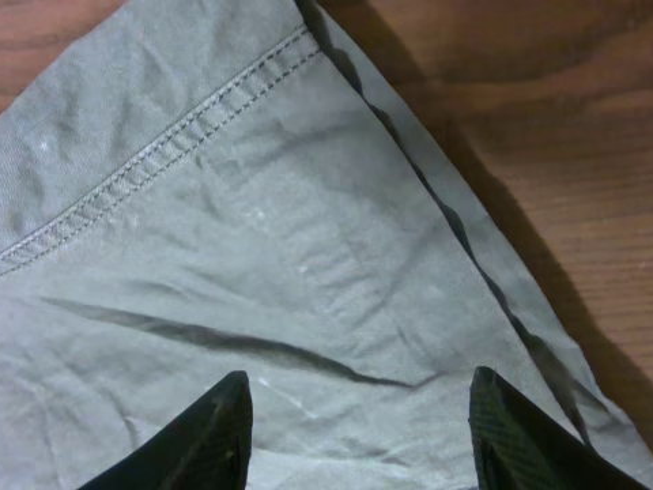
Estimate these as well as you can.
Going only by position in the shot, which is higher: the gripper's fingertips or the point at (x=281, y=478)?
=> the gripper's fingertips
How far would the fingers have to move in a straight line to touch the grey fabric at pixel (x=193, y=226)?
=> approximately 11.9 cm
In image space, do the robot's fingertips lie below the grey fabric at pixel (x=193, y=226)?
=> yes
